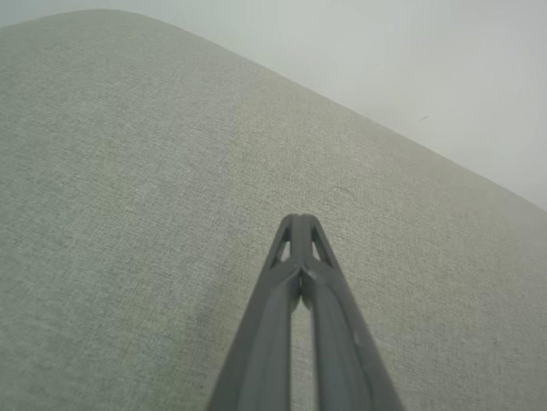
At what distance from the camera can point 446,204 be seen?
12.07 inches

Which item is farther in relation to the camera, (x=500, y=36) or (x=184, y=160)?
(x=500, y=36)

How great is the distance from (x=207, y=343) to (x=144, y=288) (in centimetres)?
4.4

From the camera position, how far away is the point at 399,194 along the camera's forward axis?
28.2 cm

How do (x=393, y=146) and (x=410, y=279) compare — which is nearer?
(x=410, y=279)

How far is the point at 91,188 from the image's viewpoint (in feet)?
0.59

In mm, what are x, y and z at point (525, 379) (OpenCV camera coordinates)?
(183, 126, 191)

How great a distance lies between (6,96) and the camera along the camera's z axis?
0.21 meters

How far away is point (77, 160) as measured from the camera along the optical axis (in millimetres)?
190

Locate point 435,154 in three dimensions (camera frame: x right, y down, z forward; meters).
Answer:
(0.237, -0.075, 0.416)

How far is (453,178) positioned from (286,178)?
26.5cm

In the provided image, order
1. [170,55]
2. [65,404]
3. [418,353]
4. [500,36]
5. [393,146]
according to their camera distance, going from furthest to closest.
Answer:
[500,36], [393,146], [170,55], [418,353], [65,404]

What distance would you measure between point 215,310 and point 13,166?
146 mm

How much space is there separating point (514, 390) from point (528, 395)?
0.01m

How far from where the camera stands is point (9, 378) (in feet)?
0.38

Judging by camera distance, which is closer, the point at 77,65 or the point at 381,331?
the point at 381,331

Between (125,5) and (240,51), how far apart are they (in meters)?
0.23

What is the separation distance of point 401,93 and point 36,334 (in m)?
0.65

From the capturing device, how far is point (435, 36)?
51.6 centimetres

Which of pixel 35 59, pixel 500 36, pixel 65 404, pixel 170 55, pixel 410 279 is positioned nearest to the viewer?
pixel 65 404

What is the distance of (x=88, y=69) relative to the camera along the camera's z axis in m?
0.26

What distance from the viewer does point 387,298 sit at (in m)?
0.20

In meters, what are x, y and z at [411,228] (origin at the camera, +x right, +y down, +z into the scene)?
(0.123, 0.020, 0.252)
